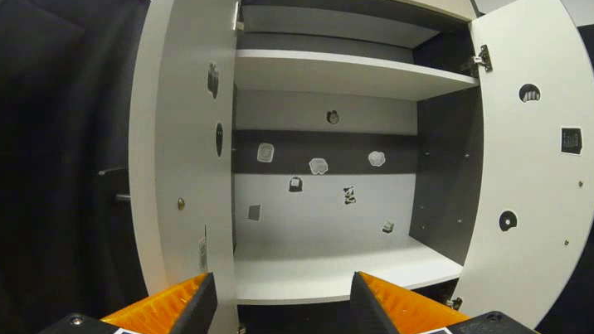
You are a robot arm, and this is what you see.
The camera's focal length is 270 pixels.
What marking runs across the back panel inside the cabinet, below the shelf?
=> A dark horizontal band
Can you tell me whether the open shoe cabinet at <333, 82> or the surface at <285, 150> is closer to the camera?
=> open shoe cabinet at <333, 82>
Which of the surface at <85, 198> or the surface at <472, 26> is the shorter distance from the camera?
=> surface at <472, 26>
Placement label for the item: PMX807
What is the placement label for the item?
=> The placement label for the item is PMX807.
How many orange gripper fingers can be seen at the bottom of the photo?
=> Two orange fingers
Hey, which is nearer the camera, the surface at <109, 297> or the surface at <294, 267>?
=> surface at <294, 267>
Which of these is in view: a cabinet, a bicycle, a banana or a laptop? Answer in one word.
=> Cabinet
